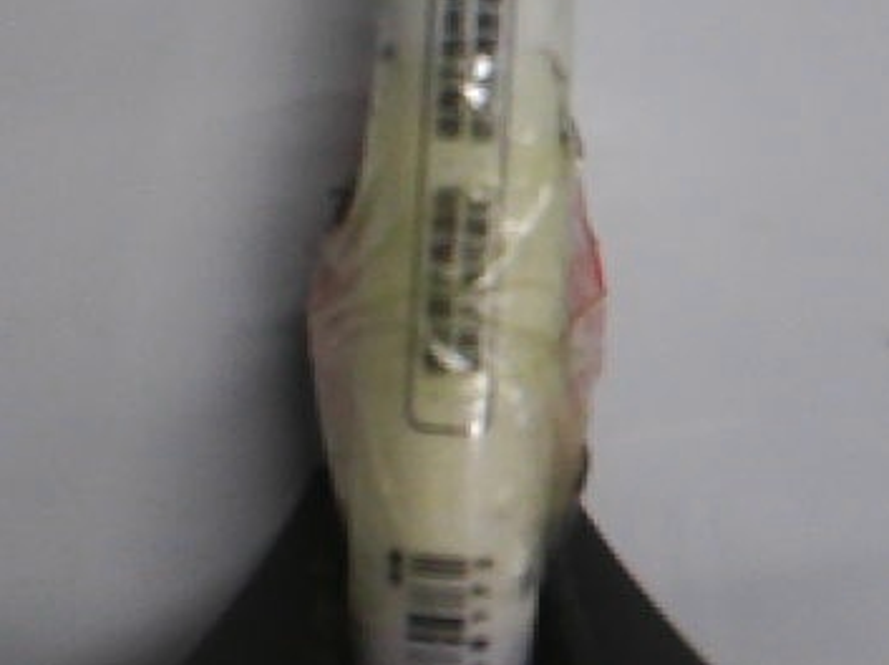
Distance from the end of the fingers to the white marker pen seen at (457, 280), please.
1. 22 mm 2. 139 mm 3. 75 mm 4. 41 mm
4.

